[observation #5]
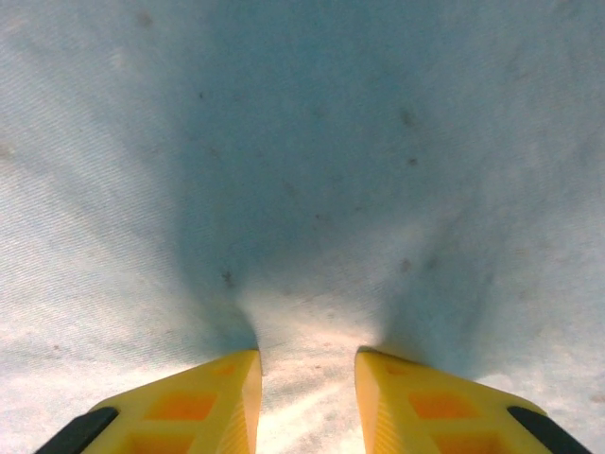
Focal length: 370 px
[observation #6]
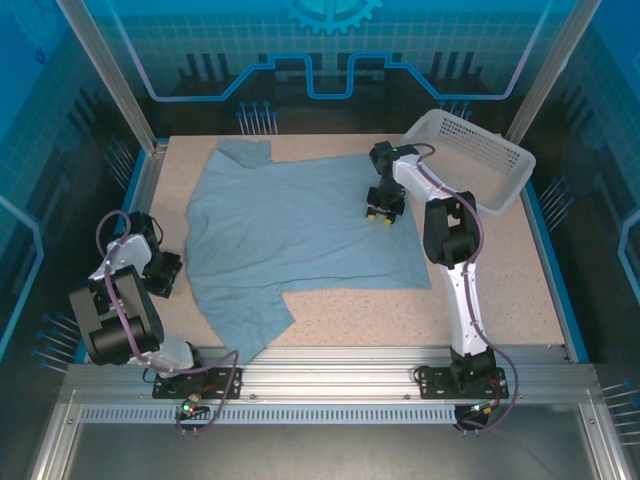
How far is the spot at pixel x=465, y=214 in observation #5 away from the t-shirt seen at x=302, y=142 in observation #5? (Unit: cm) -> The distance from the spot at pixel x=465, y=214 in observation #5 to the t-shirt seen at x=302, y=142 in observation #5 is 3.3 cm.
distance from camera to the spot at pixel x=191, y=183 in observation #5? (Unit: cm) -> The spot at pixel x=191, y=183 in observation #5 is at a depth of 7.2 cm.
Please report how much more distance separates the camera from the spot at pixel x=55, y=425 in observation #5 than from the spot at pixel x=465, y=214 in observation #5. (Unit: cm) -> How much farther the spot at pixel x=55, y=425 in observation #5 is than the spot at pixel x=465, y=214 in observation #5 from the camera: 5.3 cm.
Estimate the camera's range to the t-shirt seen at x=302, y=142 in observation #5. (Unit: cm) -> By my estimate, the t-shirt seen at x=302, y=142 in observation #5 is 6.6 cm from the camera.
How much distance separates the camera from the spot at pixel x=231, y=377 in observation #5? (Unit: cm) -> Relative to the camera, the spot at pixel x=231, y=377 in observation #5 sits at a depth of 7.4 cm.
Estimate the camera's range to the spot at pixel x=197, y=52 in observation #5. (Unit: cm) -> The camera depth at the spot at pixel x=197, y=52 in observation #5 is 6.0 cm.
